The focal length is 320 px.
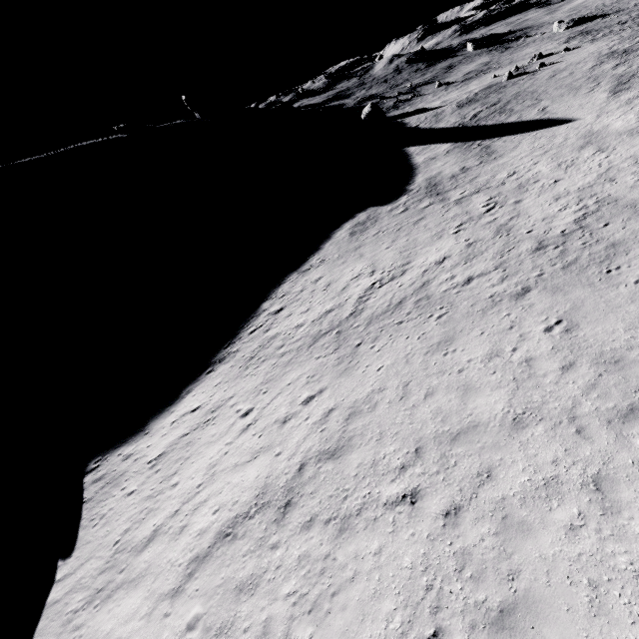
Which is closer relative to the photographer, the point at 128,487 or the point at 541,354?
the point at 541,354

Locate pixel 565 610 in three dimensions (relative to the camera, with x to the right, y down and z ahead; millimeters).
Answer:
(4541, 5370, 5895)

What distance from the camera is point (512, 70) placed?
58094 millimetres

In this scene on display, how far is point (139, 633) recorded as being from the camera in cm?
914

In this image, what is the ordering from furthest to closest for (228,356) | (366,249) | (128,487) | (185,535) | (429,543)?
(366,249)
(228,356)
(128,487)
(185,535)
(429,543)

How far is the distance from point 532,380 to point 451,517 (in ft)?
16.2

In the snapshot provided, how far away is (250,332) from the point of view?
21812 millimetres

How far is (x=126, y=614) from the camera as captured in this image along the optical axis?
9820 millimetres

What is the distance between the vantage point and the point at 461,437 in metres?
9.47

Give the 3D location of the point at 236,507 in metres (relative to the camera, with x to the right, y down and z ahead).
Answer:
(-2.93, 6.62, 11.24)

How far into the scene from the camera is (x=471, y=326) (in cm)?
1308

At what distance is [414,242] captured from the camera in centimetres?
2198

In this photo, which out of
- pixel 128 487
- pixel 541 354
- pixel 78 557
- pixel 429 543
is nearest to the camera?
pixel 429 543

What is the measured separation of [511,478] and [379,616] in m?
4.44

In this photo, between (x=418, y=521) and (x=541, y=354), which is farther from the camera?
(x=541, y=354)

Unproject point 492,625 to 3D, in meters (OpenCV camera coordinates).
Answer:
(3.33, 5.89, 6.14)

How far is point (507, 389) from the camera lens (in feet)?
33.1

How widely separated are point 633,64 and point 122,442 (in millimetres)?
55572

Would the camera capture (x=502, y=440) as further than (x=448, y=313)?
No

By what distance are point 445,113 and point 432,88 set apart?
40.4m

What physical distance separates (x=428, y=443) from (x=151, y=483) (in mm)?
12306

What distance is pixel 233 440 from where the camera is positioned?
14.2m

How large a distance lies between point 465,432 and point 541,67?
62394mm
